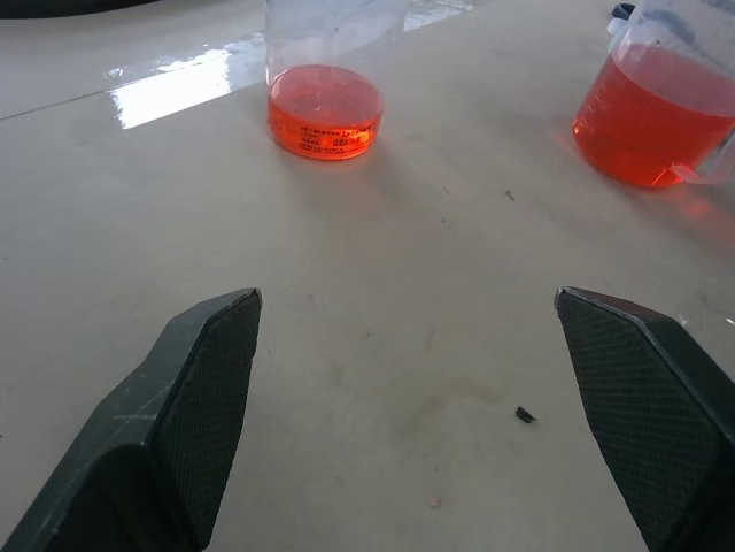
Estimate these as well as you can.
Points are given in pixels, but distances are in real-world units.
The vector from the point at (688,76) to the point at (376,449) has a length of 0.249 m.
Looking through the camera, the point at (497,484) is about 0.140 m away.
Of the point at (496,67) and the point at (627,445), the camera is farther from the point at (496,67).
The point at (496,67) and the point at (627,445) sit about 0.310 m from each other.
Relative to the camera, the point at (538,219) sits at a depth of 0.229 m.
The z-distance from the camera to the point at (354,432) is 0.143 m.
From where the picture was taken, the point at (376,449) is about 0.141 m away.
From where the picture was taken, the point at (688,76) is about 0.240 m away.
